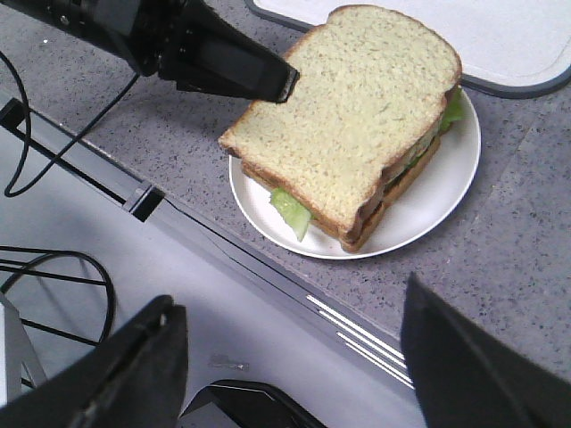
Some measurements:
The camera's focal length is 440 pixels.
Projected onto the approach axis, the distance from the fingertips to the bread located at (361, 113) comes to 18 cm.
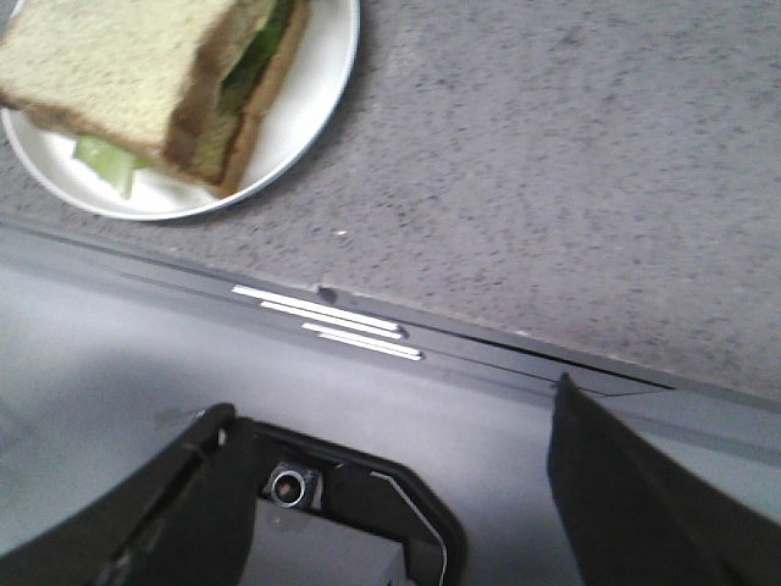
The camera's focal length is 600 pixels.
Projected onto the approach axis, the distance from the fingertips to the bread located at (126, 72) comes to 16 cm.
